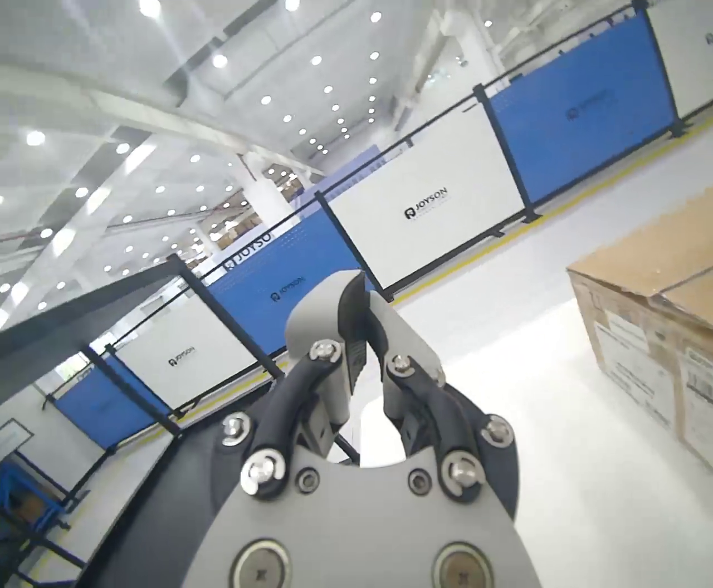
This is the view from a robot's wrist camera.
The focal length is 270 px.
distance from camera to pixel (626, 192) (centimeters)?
~176.7 cm

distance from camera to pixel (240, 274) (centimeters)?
~241.9 cm

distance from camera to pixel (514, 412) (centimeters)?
~37.2 cm

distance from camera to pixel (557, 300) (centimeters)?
~135.3 cm

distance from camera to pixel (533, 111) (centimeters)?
~194.7 cm

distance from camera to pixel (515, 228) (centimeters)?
~234.7 cm

